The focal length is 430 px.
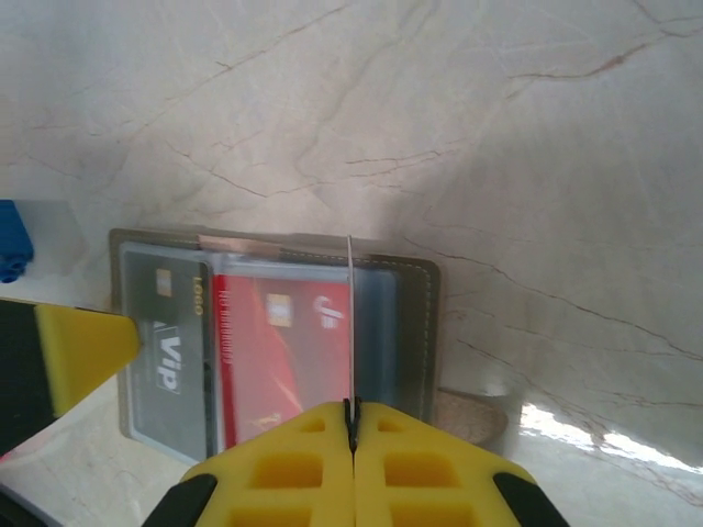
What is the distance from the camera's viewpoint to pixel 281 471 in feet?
0.233

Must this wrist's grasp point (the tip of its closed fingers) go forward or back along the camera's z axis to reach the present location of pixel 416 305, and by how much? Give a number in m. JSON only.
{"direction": "forward", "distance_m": 0.036}

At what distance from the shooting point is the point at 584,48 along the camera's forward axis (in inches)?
4.06

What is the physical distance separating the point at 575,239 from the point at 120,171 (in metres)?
0.195

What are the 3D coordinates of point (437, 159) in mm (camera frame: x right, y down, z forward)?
(26, -30, 125)

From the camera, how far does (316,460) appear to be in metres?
0.069

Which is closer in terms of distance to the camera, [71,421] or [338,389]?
[338,389]

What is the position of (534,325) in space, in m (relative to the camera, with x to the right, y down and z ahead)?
(0.051, 0.016, 0.116)

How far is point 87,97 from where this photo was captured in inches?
8.29

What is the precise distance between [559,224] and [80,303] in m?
0.239

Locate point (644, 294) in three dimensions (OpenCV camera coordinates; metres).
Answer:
(0.071, 0.007, 0.103)

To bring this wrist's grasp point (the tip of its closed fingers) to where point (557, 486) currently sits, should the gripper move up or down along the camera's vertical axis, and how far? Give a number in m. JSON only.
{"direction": "down", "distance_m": 0.026}

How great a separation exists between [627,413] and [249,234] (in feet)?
0.432

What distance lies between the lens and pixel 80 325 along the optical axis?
0.147 meters

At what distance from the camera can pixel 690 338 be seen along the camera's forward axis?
0.099 meters

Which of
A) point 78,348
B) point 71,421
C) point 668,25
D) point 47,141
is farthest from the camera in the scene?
point 71,421

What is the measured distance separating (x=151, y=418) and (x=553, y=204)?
0.600ft

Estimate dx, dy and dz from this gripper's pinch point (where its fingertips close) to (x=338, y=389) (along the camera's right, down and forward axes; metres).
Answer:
(-0.004, 0.005, 0.046)

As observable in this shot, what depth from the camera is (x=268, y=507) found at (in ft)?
0.188

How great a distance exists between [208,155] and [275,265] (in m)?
0.060

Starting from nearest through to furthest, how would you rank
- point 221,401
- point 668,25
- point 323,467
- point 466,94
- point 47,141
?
1. point 323,467
2. point 668,25
3. point 466,94
4. point 221,401
5. point 47,141

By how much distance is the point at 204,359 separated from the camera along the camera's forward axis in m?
0.167

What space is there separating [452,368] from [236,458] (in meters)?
0.079

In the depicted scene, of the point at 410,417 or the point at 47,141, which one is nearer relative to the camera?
the point at 410,417

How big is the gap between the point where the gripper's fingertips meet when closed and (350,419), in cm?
1.4

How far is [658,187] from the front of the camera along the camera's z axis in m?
0.099

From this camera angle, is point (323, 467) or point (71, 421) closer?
point (323, 467)
